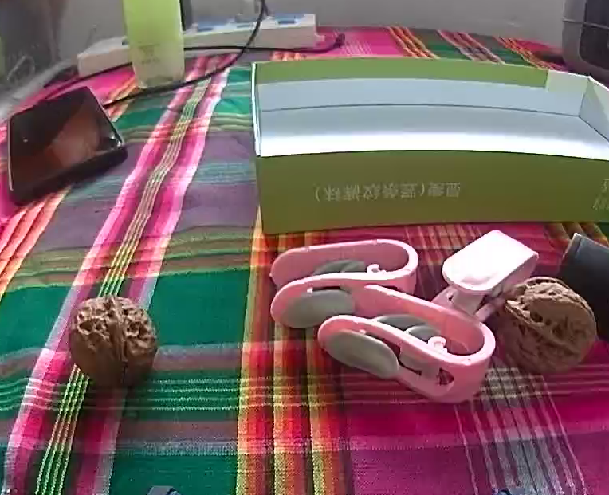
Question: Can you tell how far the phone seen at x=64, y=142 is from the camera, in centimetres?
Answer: 28.8 centimetres

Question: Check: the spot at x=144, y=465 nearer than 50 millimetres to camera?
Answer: no

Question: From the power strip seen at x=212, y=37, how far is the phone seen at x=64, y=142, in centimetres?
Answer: 23.6 centimetres

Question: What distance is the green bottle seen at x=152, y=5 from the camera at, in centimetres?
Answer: 36.0 centimetres

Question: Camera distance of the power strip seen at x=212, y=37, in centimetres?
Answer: 46.6 centimetres

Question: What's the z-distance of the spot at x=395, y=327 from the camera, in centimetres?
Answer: 14.2 centimetres

